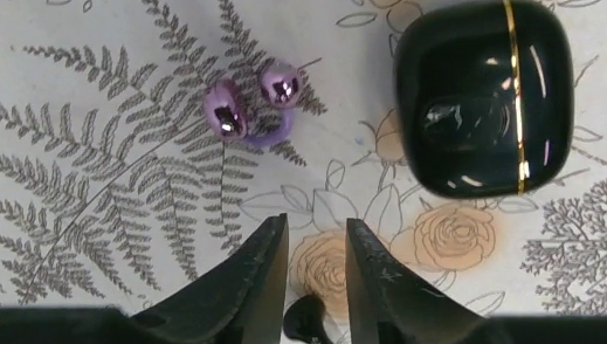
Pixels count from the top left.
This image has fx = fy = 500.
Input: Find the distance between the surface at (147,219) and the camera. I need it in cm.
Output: Roughly 18.3 cm from the viewpoint.
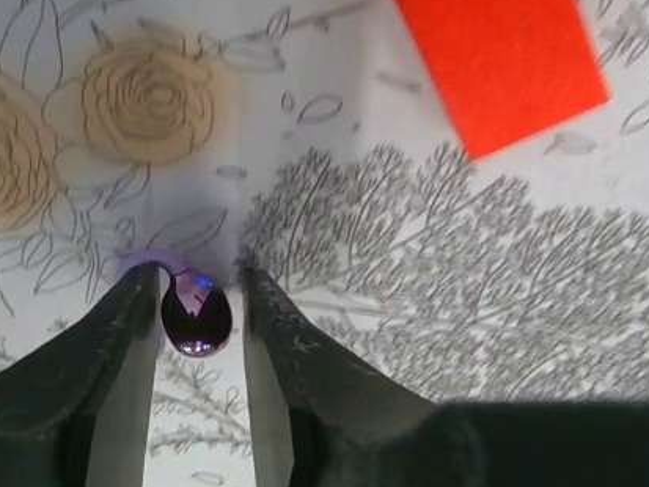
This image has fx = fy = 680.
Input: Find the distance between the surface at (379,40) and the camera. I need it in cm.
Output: Roughly 12.3 cm from the viewpoint.
